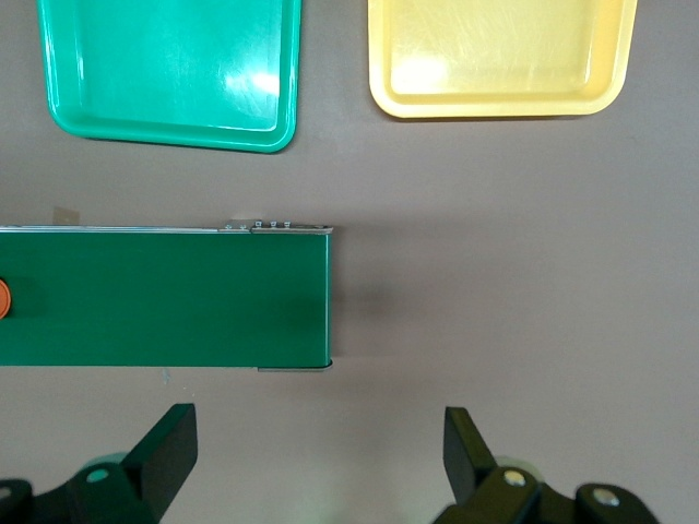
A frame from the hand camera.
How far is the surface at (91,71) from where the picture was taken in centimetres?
Around 44.4 centimetres
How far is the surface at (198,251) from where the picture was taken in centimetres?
Around 42.6 centimetres
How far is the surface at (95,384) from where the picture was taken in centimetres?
Around 54.2 centimetres
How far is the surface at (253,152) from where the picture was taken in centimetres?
Around 47.0 centimetres
